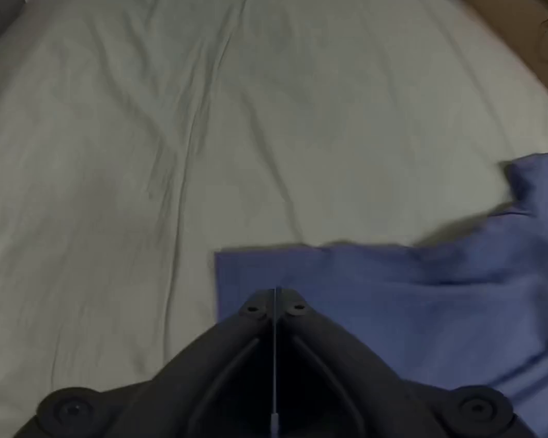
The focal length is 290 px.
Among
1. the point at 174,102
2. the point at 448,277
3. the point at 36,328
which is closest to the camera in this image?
the point at 36,328

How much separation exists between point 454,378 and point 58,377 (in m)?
0.370

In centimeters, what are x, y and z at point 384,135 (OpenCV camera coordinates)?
(14.1, -10.3, 34.4)

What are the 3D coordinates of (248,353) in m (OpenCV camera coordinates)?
(-0.007, 0.039, 0.079)

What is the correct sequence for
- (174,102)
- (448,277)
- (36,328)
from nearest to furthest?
(36,328), (448,277), (174,102)

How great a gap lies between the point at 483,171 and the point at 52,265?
53.3 cm

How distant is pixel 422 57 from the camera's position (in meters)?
0.441

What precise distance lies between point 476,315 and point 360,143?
0.241 m

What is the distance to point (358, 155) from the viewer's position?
0.326m

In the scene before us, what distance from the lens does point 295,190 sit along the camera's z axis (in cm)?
29.7

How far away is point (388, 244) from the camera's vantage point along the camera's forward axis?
285mm

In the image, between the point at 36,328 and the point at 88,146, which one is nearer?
the point at 36,328

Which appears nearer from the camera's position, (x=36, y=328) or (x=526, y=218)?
(x=36, y=328)

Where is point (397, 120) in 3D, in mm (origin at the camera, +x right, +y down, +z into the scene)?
(168, -128, 358)

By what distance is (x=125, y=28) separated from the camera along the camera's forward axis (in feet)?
1.256

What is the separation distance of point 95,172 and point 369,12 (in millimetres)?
593

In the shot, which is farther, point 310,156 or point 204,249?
point 310,156

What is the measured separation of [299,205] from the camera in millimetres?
291

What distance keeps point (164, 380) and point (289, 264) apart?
0.208 metres

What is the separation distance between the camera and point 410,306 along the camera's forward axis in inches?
10.19

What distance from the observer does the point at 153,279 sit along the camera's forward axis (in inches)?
9.72

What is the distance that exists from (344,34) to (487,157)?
1.042 feet

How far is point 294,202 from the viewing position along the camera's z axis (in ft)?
0.960
